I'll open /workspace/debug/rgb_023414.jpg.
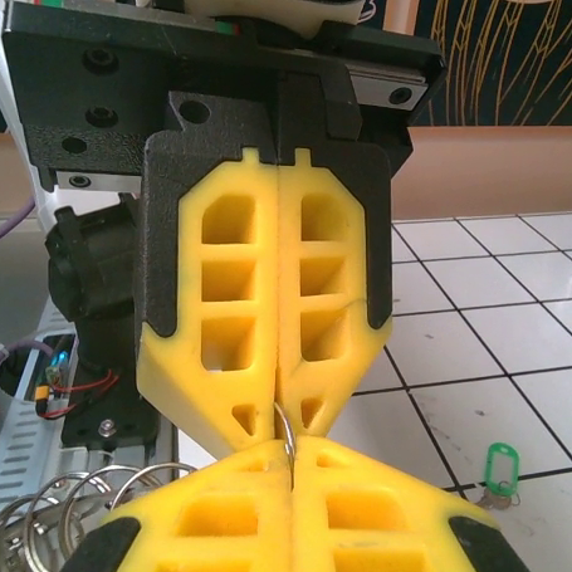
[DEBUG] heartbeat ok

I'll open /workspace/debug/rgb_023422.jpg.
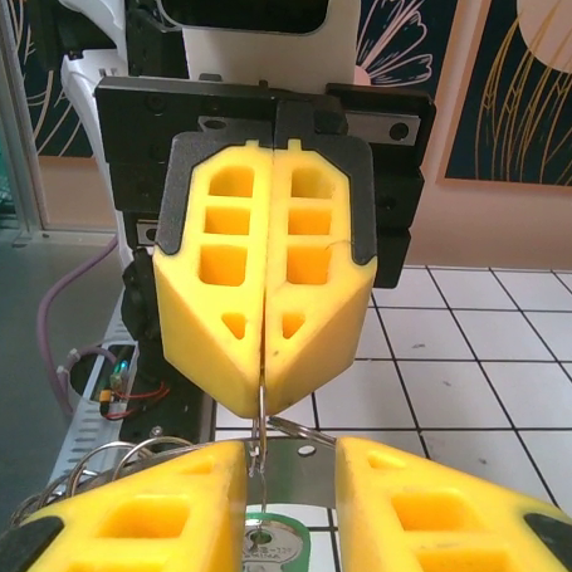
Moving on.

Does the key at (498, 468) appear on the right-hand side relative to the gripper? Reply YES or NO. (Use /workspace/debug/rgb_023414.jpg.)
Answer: YES
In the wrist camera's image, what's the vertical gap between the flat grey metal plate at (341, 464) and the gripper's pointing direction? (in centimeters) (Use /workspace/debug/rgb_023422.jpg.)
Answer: 0.8cm up
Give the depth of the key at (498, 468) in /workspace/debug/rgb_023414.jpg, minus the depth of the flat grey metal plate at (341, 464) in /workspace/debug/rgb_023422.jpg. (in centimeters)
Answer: 28.7cm
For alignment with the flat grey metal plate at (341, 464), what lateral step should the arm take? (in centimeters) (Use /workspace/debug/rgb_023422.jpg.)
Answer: 0.8cm right
